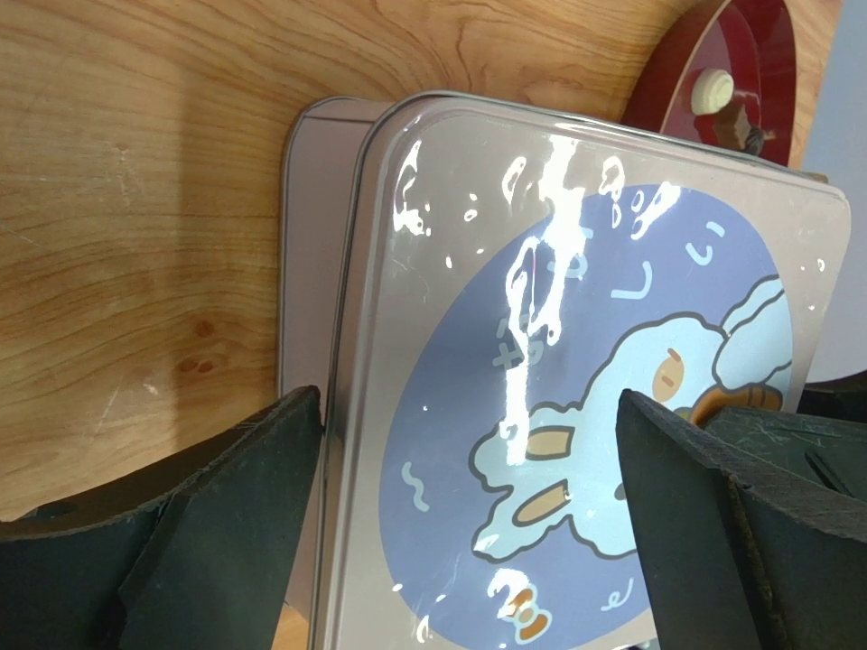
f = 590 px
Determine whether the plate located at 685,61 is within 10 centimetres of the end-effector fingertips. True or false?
false
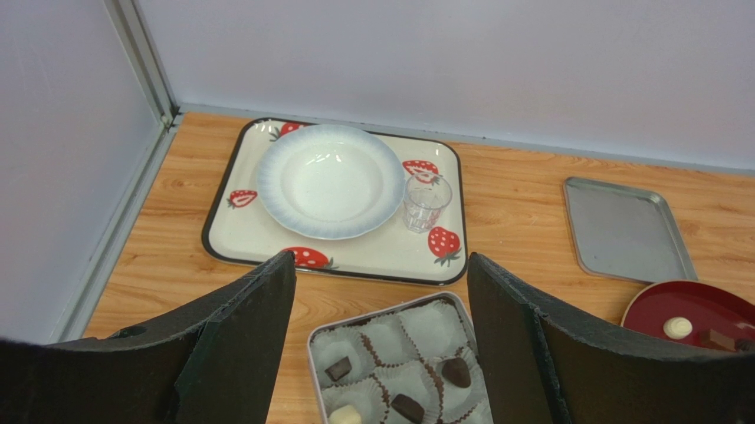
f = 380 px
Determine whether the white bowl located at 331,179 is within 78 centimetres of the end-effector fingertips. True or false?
true
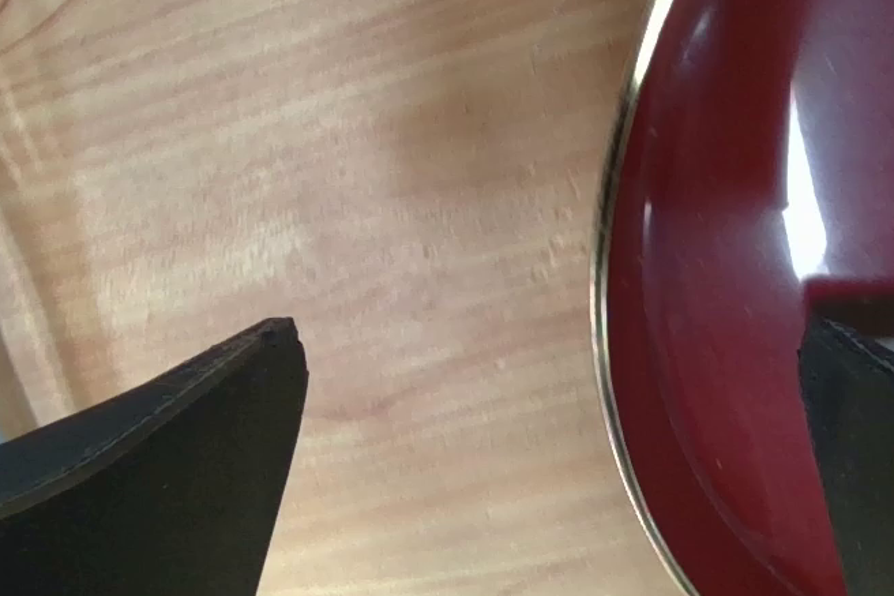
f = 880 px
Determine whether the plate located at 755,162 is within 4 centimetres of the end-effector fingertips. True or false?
false
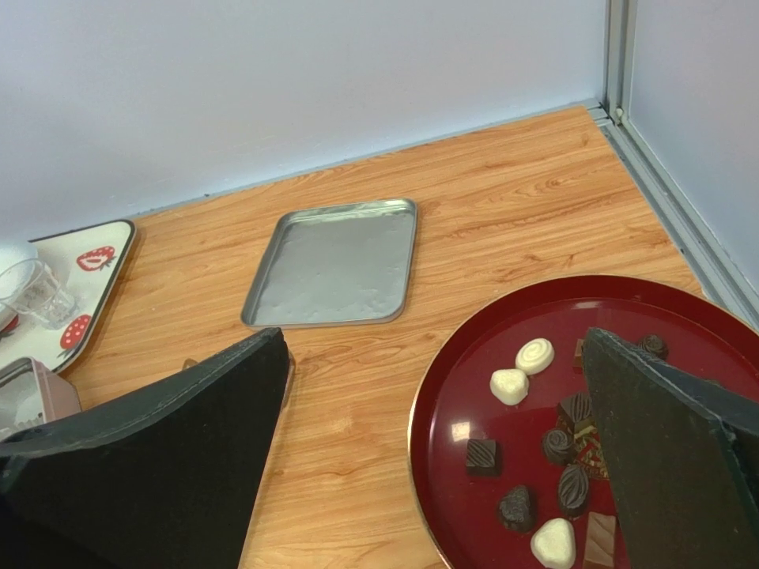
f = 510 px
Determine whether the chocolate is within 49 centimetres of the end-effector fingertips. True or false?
true
